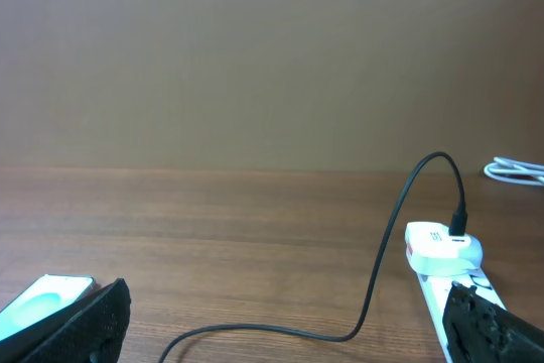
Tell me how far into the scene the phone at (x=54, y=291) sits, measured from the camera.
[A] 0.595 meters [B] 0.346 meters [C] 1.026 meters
B

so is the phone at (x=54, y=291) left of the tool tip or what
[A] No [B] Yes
B

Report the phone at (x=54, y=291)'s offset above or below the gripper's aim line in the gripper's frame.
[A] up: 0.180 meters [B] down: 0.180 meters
B

